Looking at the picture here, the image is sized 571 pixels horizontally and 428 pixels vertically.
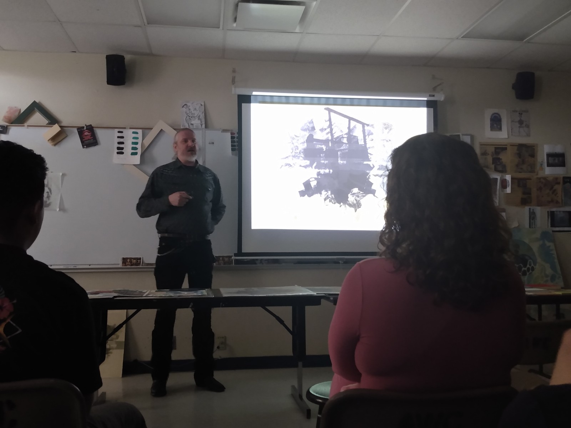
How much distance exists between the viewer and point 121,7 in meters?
2.70

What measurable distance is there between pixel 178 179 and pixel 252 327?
1.29 meters

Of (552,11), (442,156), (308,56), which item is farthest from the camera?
(308,56)

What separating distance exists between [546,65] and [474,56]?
2.38ft

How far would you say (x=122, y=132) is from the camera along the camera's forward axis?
3.31 meters

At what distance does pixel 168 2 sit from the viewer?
267 cm

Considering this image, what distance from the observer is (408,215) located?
998mm

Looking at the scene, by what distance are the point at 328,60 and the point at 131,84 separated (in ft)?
5.19

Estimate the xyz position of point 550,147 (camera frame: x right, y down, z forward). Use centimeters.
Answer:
(229, -57, 374)

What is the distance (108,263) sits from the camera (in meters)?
3.26

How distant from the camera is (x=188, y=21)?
290 centimetres

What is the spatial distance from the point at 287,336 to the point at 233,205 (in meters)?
1.11

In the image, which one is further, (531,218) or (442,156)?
(531,218)

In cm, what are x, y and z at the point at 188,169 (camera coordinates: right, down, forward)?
(-67, -31, 296)

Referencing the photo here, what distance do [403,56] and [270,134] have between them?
1.25 meters

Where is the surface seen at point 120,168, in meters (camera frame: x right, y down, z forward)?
(-1.26, -0.35, 3.31)

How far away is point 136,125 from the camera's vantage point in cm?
336

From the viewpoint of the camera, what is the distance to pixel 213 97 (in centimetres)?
343

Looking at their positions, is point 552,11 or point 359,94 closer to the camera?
point 552,11

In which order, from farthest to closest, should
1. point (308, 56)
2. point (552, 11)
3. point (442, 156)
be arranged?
point (308, 56), point (552, 11), point (442, 156)

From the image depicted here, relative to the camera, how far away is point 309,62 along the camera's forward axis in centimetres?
356

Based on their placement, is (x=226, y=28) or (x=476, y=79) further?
(x=476, y=79)

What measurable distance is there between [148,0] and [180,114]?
91 centimetres
